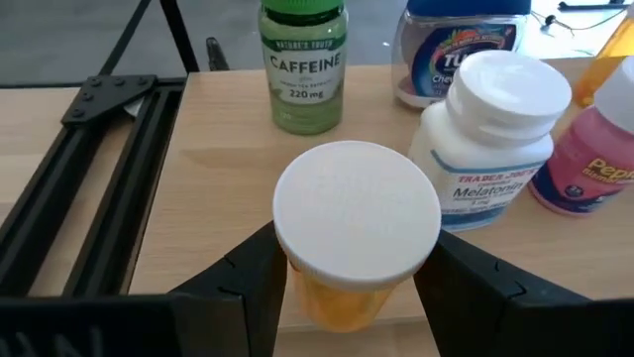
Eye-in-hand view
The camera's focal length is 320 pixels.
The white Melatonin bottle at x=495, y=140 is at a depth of 11.3 centimeters.
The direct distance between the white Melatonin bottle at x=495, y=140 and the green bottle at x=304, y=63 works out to 9.8 centimeters.
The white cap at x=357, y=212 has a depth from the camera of 8.3 centimeters.
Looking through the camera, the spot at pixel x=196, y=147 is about 20.4 centimeters away.
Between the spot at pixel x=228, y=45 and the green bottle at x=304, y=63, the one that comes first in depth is the green bottle at x=304, y=63.
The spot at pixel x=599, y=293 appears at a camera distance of 15.5 centimeters.
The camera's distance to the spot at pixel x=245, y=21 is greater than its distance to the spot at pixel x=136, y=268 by 190.7 centimeters.
